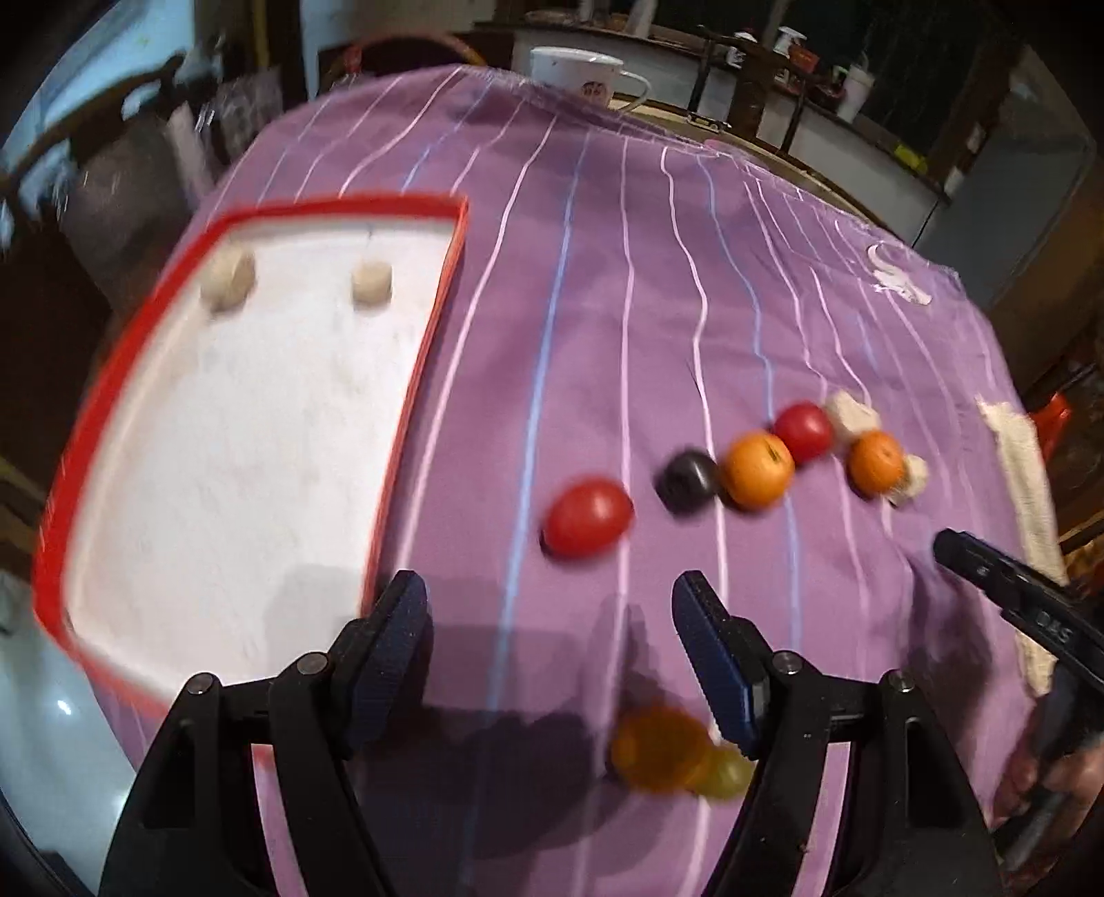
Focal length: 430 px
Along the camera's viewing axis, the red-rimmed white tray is 14.2 cm out.
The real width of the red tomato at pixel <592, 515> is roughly 3.4 cm.
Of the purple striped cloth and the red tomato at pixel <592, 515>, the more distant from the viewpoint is the purple striped cloth.
